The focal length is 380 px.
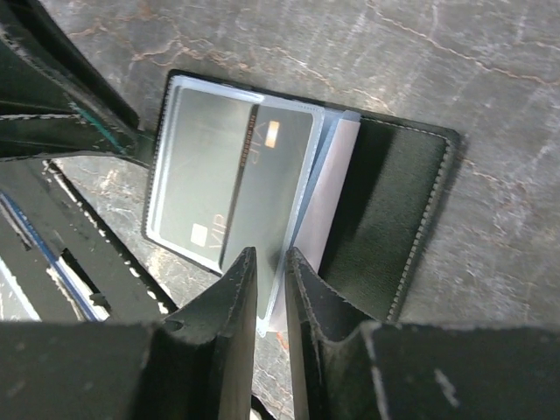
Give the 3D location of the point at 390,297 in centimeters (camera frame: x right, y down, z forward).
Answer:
(4.8, 3.8, 16.4)

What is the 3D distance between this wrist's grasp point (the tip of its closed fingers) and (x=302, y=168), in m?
0.043

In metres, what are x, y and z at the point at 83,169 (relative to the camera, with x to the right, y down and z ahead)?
(-0.143, -0.030, 0.273)

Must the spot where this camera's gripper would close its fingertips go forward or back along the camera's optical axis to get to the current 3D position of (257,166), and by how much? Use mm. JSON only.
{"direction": "forward", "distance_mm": 32}

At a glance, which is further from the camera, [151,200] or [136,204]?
[136,204]

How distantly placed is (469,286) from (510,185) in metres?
0.042

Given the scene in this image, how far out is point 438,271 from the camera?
0.155 m

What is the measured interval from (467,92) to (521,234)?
57 millimetres

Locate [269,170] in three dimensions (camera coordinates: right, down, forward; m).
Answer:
(-0.005, -0.019, 0.177)

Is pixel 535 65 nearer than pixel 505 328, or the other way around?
pixel 505 328

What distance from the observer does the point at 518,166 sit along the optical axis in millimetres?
138

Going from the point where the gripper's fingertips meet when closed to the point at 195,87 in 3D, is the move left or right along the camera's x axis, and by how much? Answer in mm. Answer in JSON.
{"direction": "left", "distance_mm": 41}

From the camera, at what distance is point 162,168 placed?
0.214 metres

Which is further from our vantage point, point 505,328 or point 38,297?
point 38,297

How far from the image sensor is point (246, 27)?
0.632ft

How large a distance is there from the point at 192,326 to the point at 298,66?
142mm

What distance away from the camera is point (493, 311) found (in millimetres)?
146

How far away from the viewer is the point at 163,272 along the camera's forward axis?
0.780 ft

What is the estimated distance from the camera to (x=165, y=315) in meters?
0.239

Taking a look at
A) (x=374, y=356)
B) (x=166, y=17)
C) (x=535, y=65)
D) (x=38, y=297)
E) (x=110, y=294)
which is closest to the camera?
(x=374, y=356)

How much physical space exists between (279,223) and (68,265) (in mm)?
202

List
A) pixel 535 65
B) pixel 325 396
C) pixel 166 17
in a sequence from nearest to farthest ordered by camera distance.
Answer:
pixel 325 396, pixel 535 65, pixel 166 17

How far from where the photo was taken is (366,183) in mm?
167

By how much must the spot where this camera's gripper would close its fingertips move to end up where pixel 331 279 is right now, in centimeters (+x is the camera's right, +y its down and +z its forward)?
(2.8, 1.5, 2.9)

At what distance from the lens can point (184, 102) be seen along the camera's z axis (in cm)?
20.3

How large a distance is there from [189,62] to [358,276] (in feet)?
0.488

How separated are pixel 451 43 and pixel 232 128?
0.102 meters
